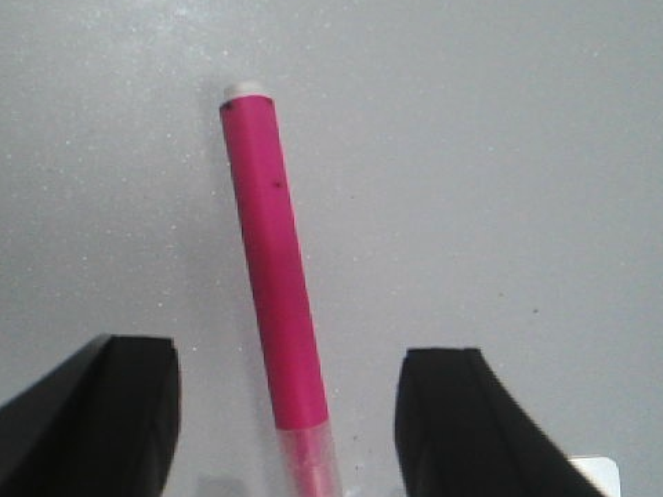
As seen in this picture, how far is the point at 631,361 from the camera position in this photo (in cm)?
20.9

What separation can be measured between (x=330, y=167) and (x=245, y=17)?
0.052 meters

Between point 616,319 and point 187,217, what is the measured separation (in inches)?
5.19

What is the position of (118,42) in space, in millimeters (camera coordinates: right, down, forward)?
(-63, -61, 198)

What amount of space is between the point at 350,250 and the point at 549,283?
0.200ft

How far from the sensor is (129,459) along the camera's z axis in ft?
0.276

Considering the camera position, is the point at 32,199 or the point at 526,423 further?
the point at 32,199

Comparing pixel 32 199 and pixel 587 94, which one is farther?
pixel 587 94

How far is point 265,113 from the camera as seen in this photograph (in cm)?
18.8

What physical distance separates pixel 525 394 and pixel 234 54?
13.3 cm

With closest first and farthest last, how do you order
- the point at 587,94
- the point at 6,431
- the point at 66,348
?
the point at 6,431 → the point at 66,348 → the point at 587,94

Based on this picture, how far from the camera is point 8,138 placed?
0.631ft

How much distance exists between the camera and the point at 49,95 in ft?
0.638

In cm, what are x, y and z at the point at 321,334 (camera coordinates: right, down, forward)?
(-0.3, 2.5, 19.9)

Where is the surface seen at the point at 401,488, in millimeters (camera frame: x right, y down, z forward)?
(20, 69, 199)

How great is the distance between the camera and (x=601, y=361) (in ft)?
0.683

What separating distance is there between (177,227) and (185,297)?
0.068ft

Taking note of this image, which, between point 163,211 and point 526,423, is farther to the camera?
point 163,211

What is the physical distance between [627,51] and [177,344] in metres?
0.164

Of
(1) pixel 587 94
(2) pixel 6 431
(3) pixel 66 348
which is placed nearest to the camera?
(2) pixel 6 431

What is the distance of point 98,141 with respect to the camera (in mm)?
195

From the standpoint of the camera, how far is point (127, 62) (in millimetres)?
198

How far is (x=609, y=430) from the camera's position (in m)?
0.207
